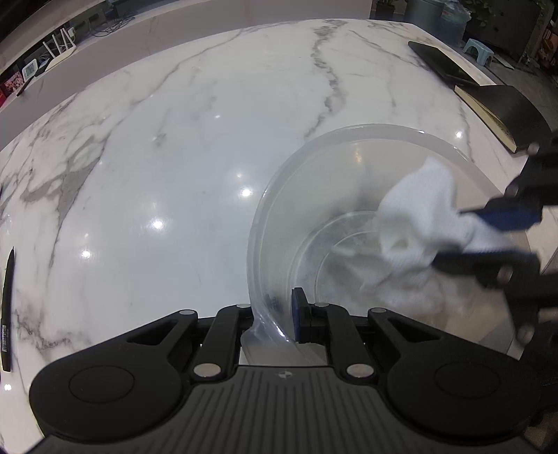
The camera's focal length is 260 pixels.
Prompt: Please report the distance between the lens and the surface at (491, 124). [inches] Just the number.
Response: 10

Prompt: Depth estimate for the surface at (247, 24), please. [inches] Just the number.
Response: 40

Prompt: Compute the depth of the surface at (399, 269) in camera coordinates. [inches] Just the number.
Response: 5

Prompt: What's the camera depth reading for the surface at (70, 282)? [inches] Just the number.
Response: 7

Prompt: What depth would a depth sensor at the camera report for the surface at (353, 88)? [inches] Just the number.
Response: 11

